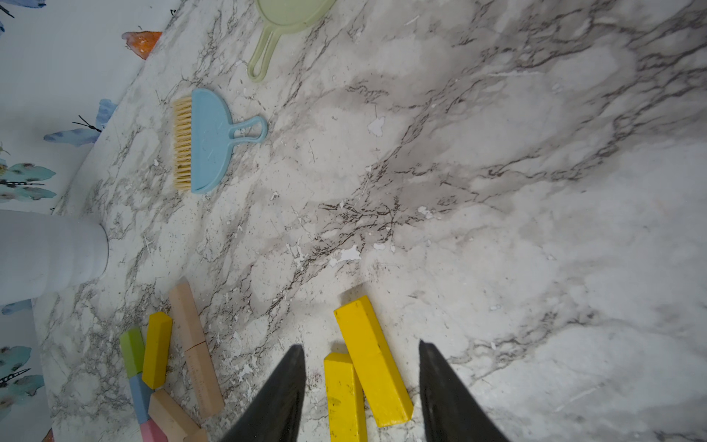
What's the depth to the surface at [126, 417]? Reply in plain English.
The surface at [126, 417] has a depth from the camera of 15.4 inches.
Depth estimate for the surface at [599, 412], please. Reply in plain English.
The range from the camera to the surface at [599, 412] is 6.0 inches.
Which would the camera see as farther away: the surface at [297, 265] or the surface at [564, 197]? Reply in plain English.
Depth comparison of the surface at [297, 265] and the surface at [564, 197]: the farther is the surface at [297, 265].
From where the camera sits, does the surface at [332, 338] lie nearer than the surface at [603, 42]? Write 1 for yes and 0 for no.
0
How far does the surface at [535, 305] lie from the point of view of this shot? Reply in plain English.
From where the picture was taken, the surface at [535, 305] is about 6.5 inches away.
